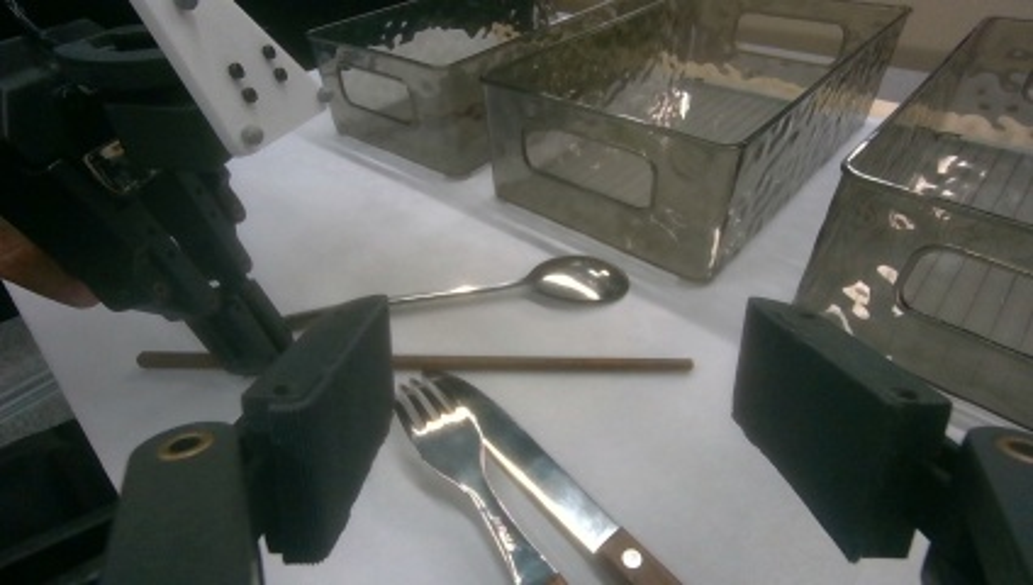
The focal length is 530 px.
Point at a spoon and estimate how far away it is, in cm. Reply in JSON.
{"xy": [578, 279], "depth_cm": 27.9}
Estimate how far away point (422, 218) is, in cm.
33.2
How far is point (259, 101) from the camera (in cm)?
15.8
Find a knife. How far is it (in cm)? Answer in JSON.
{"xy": [612, 544], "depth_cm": 16.9}
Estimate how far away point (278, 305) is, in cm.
27.8
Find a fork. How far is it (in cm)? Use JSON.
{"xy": [439, 422], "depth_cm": 19.6}
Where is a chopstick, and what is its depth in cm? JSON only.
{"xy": [152, 359], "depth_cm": 25.0}
